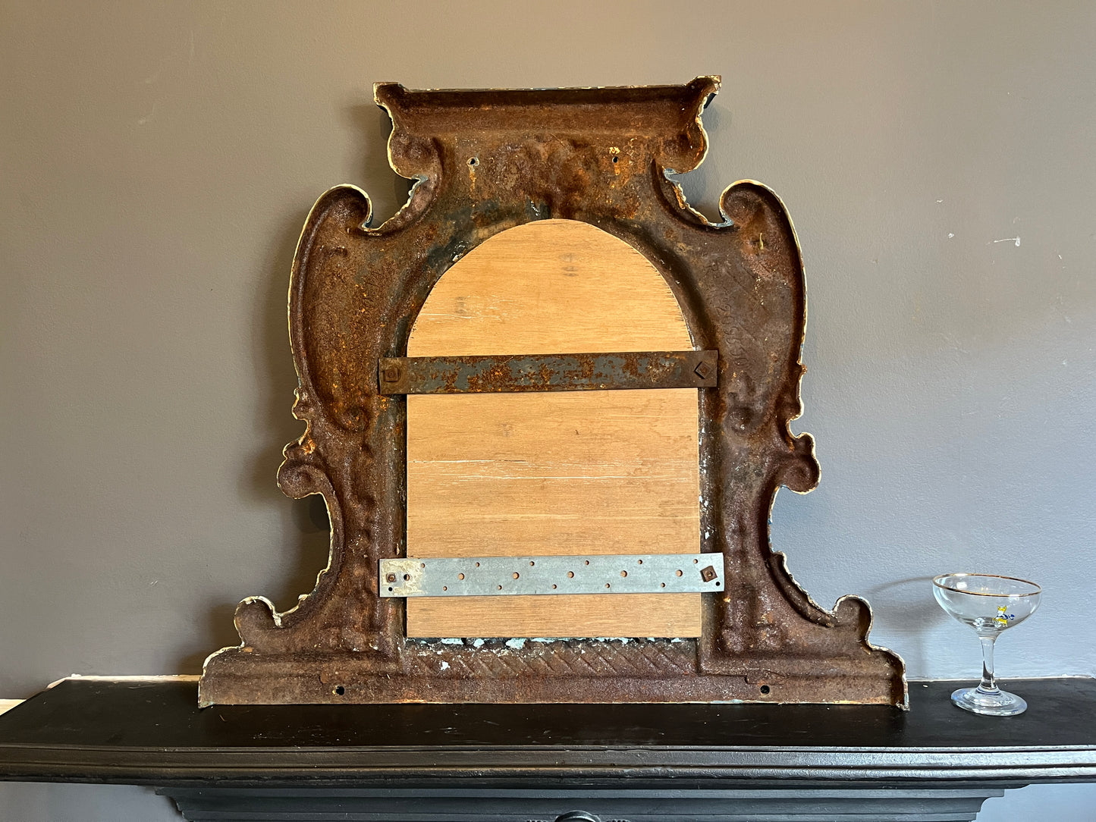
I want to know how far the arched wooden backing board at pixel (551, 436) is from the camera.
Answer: 847mm
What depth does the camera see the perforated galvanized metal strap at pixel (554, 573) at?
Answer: 842mm
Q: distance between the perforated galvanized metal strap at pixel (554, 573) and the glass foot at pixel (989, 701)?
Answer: 384mm
